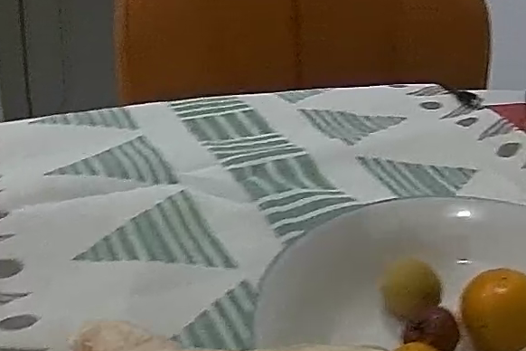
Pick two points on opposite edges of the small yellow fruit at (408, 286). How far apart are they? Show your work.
True span ≈ 2.6 cm
Endpoints: (383, 299), (436, 273)
Apparent span = sqrt((436 - 383)^2 + (299 - 273)^2) = 59 px
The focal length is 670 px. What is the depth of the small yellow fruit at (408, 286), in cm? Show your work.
Distance = focal length * true span / apparent span = 670 * 2.6 / 59 = 29.5 cm
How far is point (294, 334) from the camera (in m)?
0.251
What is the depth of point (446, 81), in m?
0.788
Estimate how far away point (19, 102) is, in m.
1.613
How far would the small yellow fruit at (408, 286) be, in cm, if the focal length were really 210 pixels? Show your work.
Distance = focal length * true span / apparent span = 210 * 2.6 / 59 = 9.3 cm
